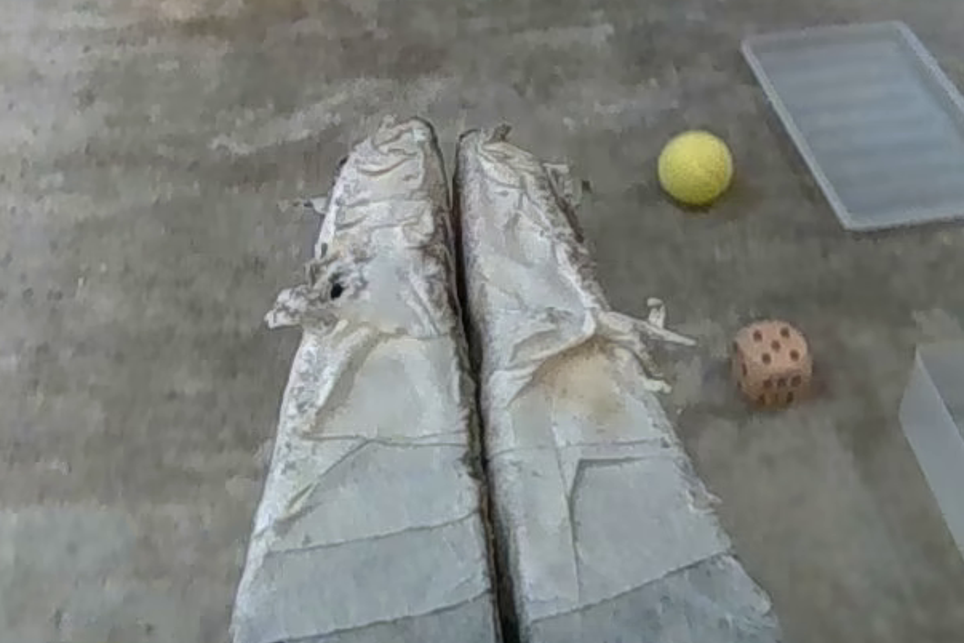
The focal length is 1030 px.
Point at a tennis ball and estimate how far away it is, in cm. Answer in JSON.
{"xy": [693, 168], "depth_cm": 92.9}
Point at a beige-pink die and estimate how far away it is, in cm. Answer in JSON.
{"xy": [772, 362], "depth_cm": 79.4}
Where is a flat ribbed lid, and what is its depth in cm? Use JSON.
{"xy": [881, 125], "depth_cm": 101.9}
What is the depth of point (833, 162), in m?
0.99
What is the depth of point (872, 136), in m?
1.01
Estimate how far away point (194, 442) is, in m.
0.83
